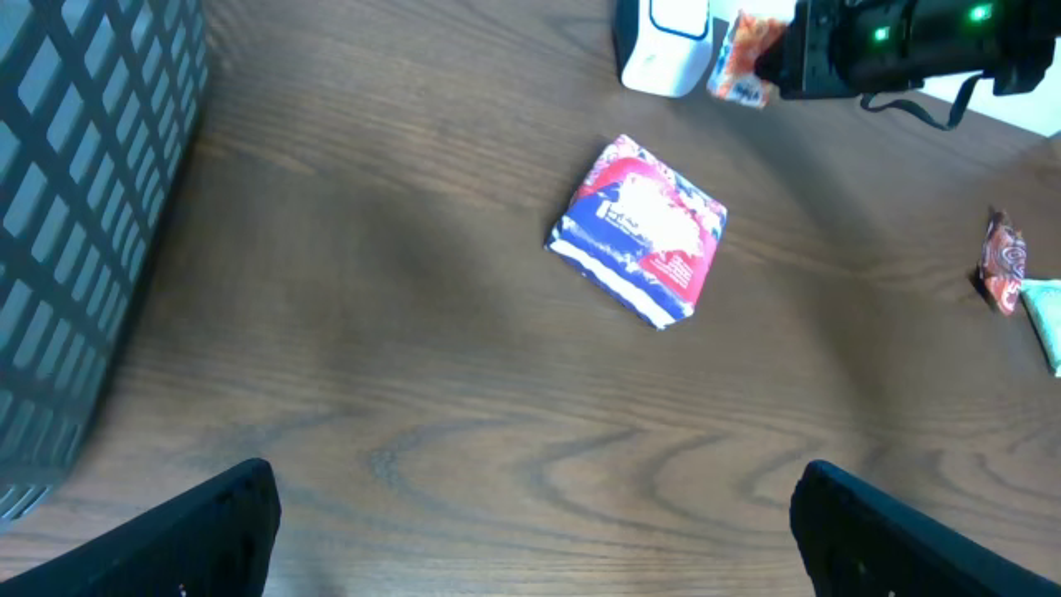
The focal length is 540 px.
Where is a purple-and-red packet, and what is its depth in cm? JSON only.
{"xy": [639, 226], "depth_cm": 46.4}
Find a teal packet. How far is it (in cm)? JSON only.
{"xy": [1036, 296], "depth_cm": 72.5}
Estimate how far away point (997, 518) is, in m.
0.565
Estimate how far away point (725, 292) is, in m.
0.534
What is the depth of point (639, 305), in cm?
47.6
